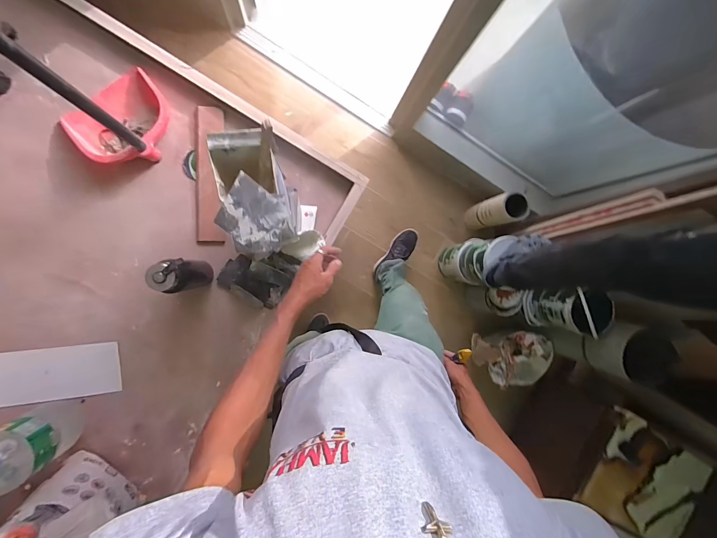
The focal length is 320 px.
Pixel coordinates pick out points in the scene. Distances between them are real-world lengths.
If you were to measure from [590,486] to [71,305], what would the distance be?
69.32 inches

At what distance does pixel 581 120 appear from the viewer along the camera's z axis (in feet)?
3.46

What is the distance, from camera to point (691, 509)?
106.3 centimetres

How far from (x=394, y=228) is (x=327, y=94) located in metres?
0.65

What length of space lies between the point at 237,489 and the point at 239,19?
159.8cm

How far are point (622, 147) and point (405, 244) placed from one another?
74.1cm

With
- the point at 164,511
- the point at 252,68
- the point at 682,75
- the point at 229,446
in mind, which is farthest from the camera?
the point at 252,68

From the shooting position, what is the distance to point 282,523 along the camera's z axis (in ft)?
0.65

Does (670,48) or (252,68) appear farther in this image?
(252,68)

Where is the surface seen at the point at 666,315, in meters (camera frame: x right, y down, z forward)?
(0.981, 0.148, 1.023)

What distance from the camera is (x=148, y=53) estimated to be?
36.31 inches

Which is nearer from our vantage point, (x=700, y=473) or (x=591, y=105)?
(x=591, y=105)

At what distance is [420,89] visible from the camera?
102.4 centimetres

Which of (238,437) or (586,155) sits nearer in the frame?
(238,437)

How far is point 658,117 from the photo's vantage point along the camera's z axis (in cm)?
93.9

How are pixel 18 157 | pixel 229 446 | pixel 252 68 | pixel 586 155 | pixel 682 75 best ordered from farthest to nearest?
pixel 252 68, pixel 586 155, pixel 18 157, pixel 682 75, pixel 229 446

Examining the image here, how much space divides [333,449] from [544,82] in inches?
53.47

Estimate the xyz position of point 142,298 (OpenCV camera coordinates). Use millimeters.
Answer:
(-645, 88, 959)

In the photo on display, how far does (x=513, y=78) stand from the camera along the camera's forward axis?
3.982 feet

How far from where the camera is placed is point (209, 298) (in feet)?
3.24

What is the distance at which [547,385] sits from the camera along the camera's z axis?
1548 millimetres

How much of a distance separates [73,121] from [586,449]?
195.2 centimetres

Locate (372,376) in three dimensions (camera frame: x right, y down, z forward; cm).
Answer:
(1.8, 13.9, 41.5)
